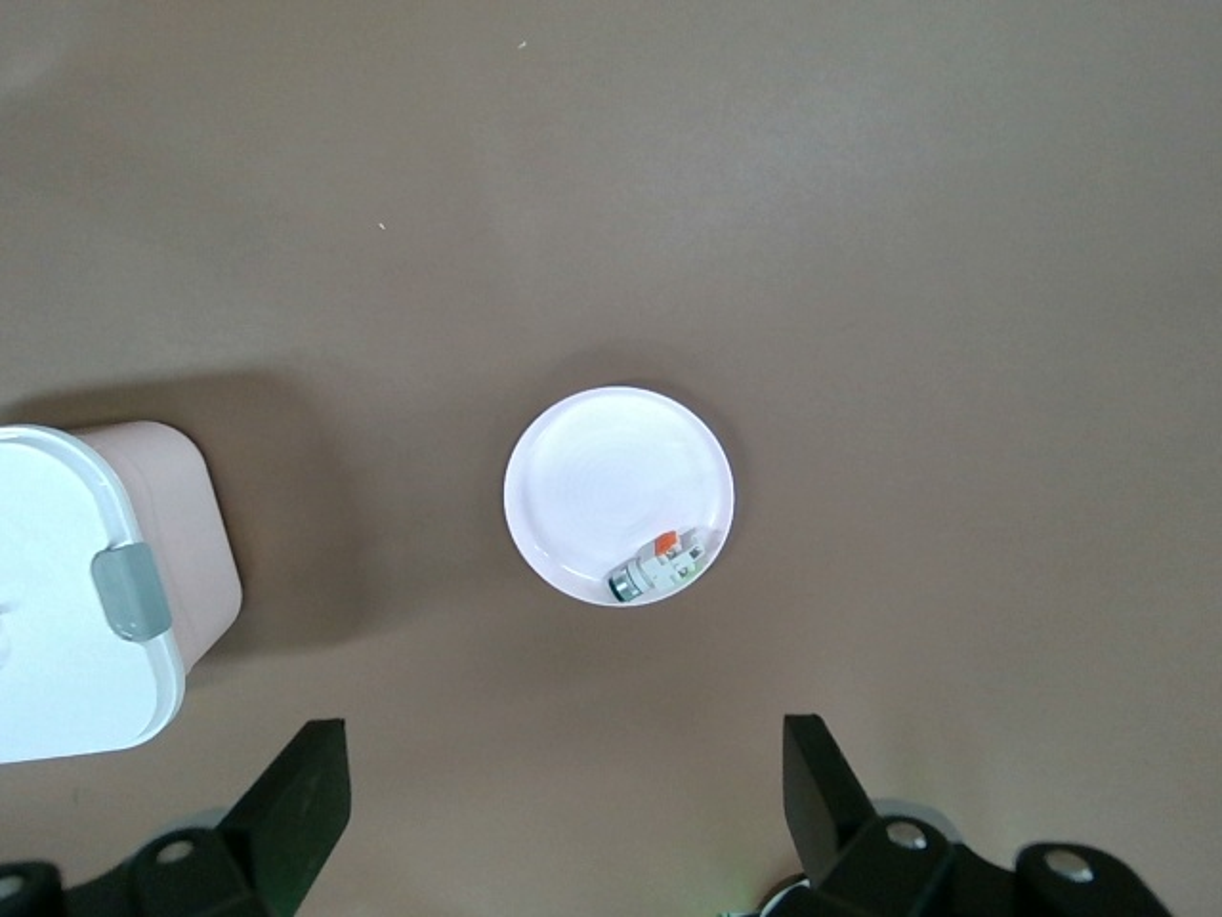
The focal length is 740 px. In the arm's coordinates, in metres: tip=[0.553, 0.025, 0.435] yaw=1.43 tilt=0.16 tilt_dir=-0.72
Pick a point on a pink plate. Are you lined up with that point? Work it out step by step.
Pink plate: at (594, 476)
Where the gripper would land: (644, 401)
Offset right in the image ≈ -0.042 m
Offset up in the image ≈ -0.063 m
Image right, in the arm's axes = (cos(yaw), sin(yaw)) = (cos(1.43), sin(1.43)) = (0.140, 0.990)
Image up, in the arm's axes = (-sin(yaw), cos(yaw)) = (-0.990, 0.140)
Move = offset right × image right + offset up × image up = -0.042 × (0.140, 0.990) + (-0.063) × (-0.990, 0.140) = (0.056, -0.050) m
New position = tip + move = (0.553, 0.025) + (0.056, -0.050) = (0.609, -0.025) m
Distance to move = √(0.056² + (-0.050)²) = 0.075 m
Lined up (within 0.02 m)? 0.075 ≥ 0.02, so no
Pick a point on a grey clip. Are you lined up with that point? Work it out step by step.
Grey clip: at (128, 591)
Where the gripper would land: (644, 401)
Offset right in the image ≈ -0.336 m
Offset up in the image ≈ -0.102 m
Image right, in the arm's axes = (cos(yaw), sin(yaw)) = (cos(1.43), sin(1.43)) = (0.140, 0.990)
Image up, in the arm's axes = (-sin(yaw), cos(yaw)) = (-0.990, 0.140)
Move = offset right × image right + offset up × image up = -0.336 × (0.140, 0.990) + (-0.102) × (-0.990, 0.140) = (0.054, -0.347) m
New position = tip + move = (0.553, 0.025) + (0.054, -0.347) = (0.607, -0.322) m
Distance to move = √(0.054² + (-0.347)²) = 0.351 m
Lined up (within 0.02 m)? 0.351 ≥ 0.02, so no
